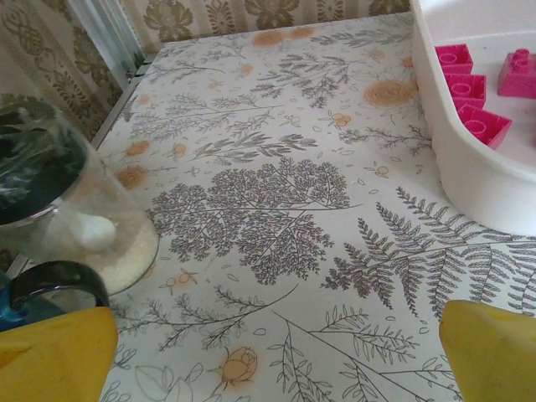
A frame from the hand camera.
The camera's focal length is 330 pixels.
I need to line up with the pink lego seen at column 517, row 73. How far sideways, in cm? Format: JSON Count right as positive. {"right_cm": 18.4}
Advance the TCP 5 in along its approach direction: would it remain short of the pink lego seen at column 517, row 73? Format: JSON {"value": true}
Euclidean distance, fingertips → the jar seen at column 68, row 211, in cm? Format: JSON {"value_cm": 12.9}
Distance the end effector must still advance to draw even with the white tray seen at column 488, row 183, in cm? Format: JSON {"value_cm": 8.0}
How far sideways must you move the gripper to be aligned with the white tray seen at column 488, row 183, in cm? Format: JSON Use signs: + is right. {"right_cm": 10.7}
